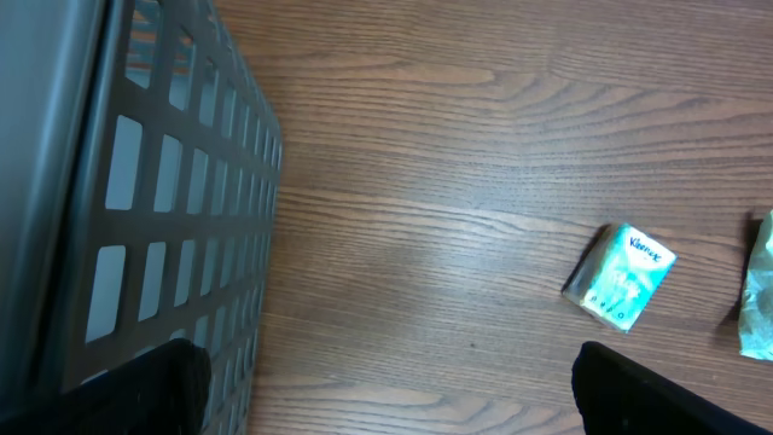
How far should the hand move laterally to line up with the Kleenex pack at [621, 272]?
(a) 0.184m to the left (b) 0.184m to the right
(b)
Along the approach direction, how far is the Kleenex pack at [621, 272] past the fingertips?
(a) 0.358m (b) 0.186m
(b)
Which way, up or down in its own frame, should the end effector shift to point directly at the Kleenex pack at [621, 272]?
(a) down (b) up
(a)
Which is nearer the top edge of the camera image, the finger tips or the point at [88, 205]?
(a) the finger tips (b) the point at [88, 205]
(b)
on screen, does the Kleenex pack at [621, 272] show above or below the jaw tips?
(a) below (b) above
(b)
